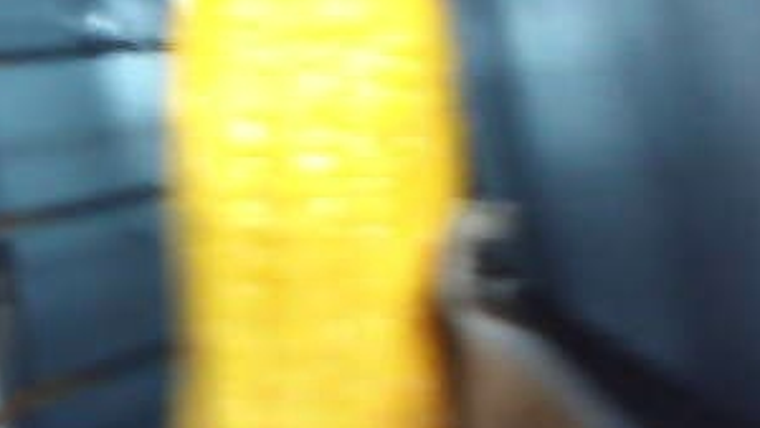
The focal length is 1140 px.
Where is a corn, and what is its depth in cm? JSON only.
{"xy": [315, 158], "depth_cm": 13.4}
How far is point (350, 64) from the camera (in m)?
0.137
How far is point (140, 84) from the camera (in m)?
0.268
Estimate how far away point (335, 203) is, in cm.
13.2
